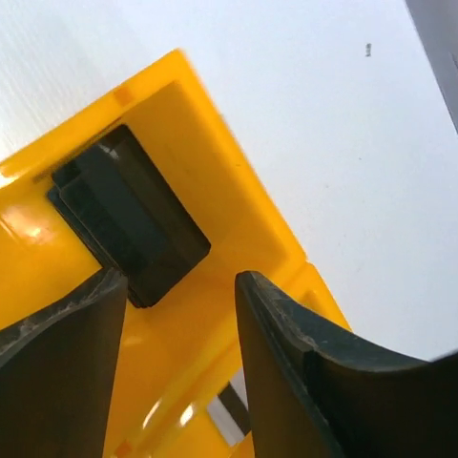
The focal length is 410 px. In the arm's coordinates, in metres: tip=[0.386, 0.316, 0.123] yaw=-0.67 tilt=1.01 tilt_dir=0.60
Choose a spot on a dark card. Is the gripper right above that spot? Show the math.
Dark card: at (130, 215)
Going straight down, the gripper lands at: (105, 268)
Gap right in the image ≈ 0.009 m
Gap up in the image ≈ 0.030 m
Image right, in the arm's axes = (cos(yaw), sin(yaw)) = (cos(-0.67), sin(-0.67)) = (0.784, -0.621)
Image up, in the arm's axes = (-sin(yaw), cos(yaw)) = (0.621, 0.784)
Move = gap right × image right + gap up × image up = 0.009 × (0.784, -0.621) + 0.030 × (0.621, 0.784) = (0.026, 0.018) m
Goal = tip + move = (0.386, 0.316) + (0.026, 0.018) = (0.412, 0.334) m
Length of the move = √(0.026² + 0.018²) = 0.032 m
Lined up (within 0.02 m)? 0.032 ≥ 0.02, so no
